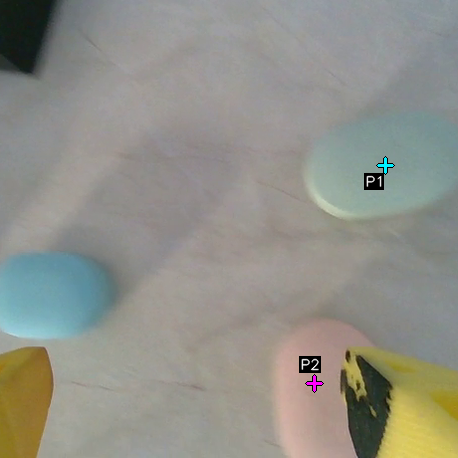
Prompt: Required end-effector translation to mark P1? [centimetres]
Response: Right: 7.6cm, up: 2.3cm, forward: 8.2cm.

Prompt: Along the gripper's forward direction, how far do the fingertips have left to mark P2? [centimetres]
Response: 3.9cm.

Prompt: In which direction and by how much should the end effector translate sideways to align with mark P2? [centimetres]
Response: Right: 4.6cm.

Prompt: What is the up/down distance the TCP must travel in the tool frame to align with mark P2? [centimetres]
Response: Down: 5.0cm.

